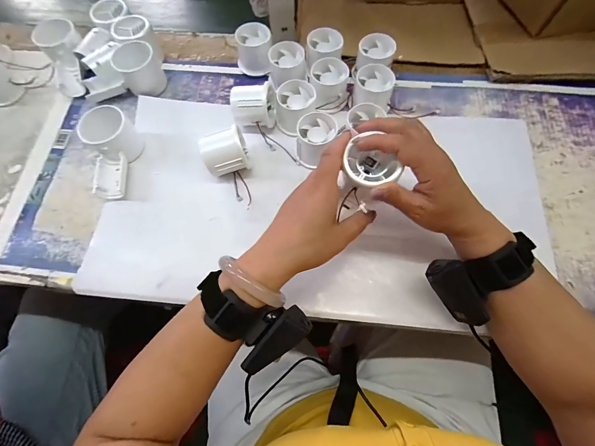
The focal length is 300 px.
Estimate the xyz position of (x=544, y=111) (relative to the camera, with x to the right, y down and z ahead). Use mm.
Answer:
(353, -160, 432)

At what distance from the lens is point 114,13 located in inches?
18.35

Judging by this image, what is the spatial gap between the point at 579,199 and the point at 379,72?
30.3 cm

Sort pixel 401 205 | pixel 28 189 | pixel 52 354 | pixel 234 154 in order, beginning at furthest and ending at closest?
pixel 52 354 > pixel 28 189 > pixel 234 154 > pixel 401 205

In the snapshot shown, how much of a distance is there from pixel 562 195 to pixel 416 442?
357mm

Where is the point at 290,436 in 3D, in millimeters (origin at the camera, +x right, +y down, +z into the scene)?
(-5, 165, 233)

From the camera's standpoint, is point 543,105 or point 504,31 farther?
point 504,31

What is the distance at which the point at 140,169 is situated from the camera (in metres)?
0.41

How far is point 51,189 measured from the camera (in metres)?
0.41

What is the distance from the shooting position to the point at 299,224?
0.26 metres

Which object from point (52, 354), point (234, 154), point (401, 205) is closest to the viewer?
point (401, 205)

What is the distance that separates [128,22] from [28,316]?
1.657ft

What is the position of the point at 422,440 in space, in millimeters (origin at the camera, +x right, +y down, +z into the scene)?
(93, 163, 226)

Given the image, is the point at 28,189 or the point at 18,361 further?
the point at 18,361

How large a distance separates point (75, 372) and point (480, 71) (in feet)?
2.59

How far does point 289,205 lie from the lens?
0.900ft

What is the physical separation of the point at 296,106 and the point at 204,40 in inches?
9.41

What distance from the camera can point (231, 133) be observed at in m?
0.36

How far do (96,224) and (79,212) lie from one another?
3.1cm

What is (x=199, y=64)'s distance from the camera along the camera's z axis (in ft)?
1.60

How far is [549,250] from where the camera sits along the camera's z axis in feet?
1.19

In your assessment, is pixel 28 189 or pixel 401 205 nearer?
pixel 401 205

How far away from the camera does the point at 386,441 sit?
227 mm
